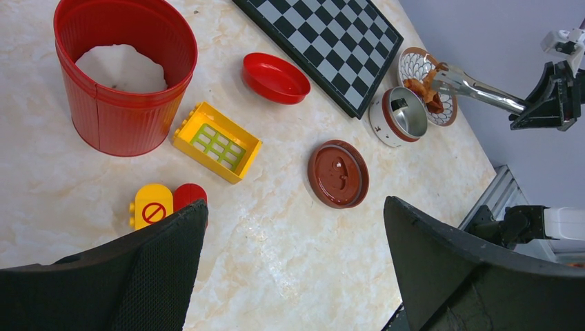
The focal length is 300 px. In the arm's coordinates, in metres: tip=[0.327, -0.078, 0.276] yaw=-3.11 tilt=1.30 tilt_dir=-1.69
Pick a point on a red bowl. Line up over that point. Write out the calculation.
Red bowl: at (269, 67)
Spot straight below the gripper: (196, 252)
Gap right in the image: about 0.078 m
Gap up in the image: about 0.301 m
Image right, in the arm's axes = (cos(yaw), sin(yaw)) = (cos(-3.11), sin(-3.11)) = (-1.000, -0.032)
Image up, in the arm's axes = (-sin(yaw), cos(yaw)) = (0.032, -1.000)
Move = gap right * image right + gap up * image up = 0.078 * (-1.000, -0.032) + 0.301 * (0.032, -1.000) = (-0.068, -0.303) m
Target = tip + move = (0.327, -0.078) + (-0.068, -0.303) = (0.259, -0.381) m
Length of the move = sqrt((-0.068)^2 + (-0.303)^2) = 0.311 m
Lined up before moving (within 0.02 m)? 0.311 >= 0.02, so no
